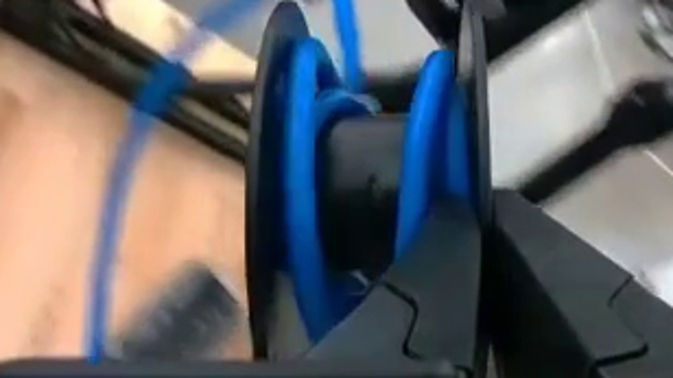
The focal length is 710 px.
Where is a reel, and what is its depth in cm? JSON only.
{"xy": [355, 167], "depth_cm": 11.7}
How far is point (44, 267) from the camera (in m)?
0.610
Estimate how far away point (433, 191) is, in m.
0.107
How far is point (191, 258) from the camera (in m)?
0.731
